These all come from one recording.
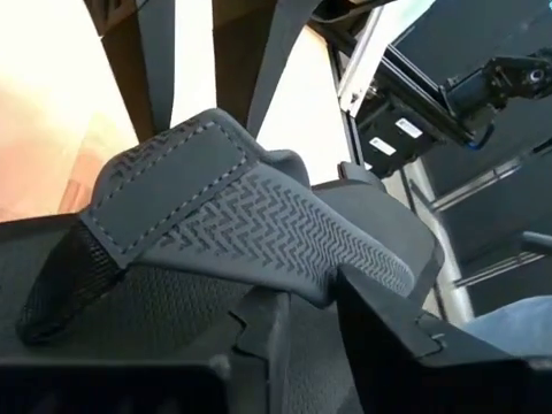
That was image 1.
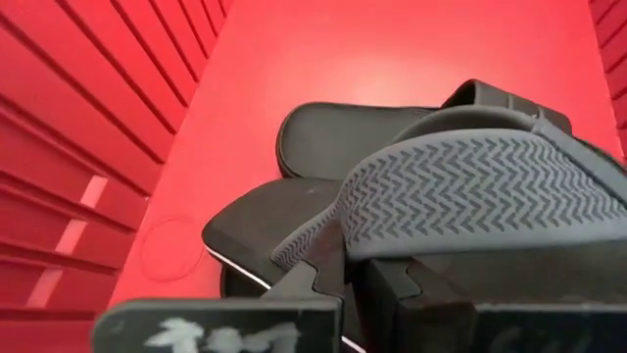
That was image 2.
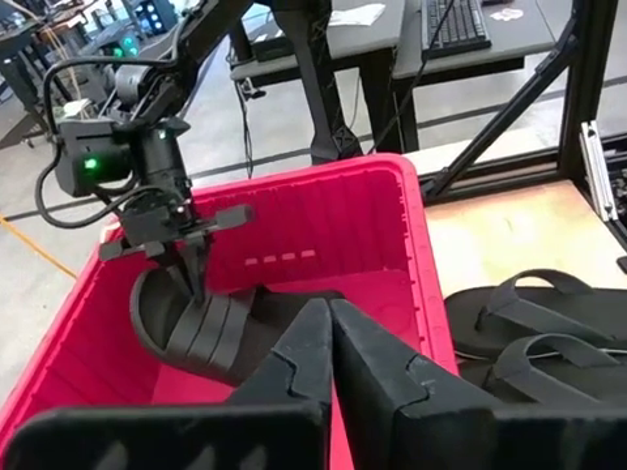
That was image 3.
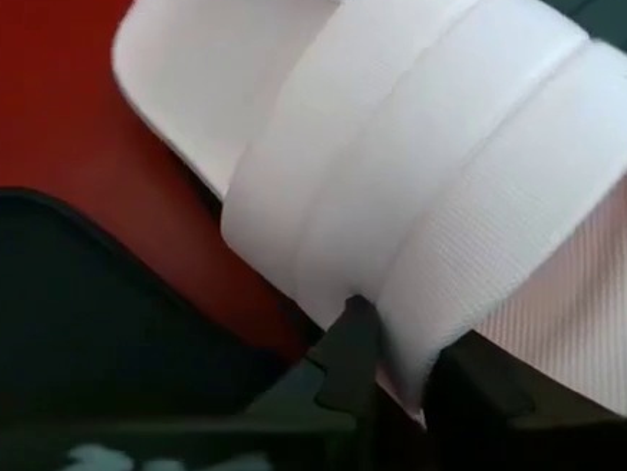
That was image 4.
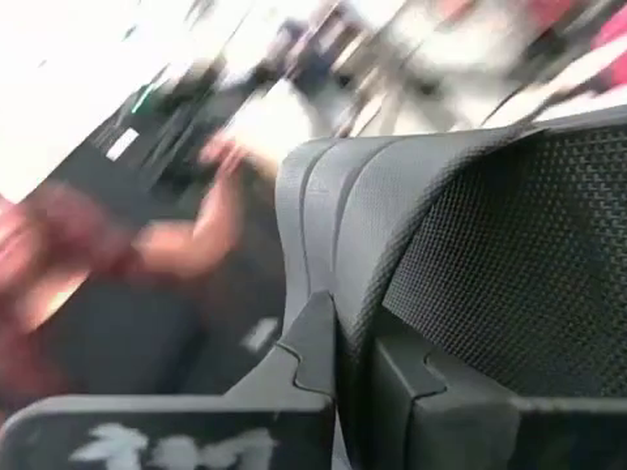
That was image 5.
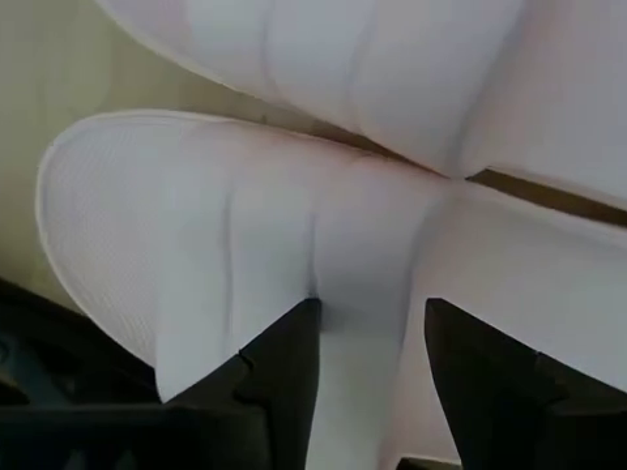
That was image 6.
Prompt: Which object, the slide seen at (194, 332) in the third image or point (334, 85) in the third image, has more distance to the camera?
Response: Looks like point (334, 85) in the third image.

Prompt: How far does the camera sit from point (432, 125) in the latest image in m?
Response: It's roughly 0.115 m from the lens.

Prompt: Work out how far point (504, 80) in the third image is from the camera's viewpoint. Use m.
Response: Estimated at 2.781 m.

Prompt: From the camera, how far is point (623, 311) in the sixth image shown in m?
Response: I'd say 0.116 m.

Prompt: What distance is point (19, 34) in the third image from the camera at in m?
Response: I'd estimate 3.494 m.

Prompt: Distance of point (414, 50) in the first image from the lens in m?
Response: It's about 3.056 m away.

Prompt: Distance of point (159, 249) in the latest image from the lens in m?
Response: Looks like 0.148 m.

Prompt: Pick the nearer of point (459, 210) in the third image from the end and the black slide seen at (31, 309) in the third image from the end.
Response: Pretty sure it's point (459, 210) in the third image from the end.

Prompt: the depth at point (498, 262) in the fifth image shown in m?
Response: Roughly 0.117 m from the viewpoint.

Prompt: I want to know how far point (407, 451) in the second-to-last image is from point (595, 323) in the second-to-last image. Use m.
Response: They're about 0.069 m apart.

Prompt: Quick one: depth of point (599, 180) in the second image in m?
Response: About 0.081 m from the camera.

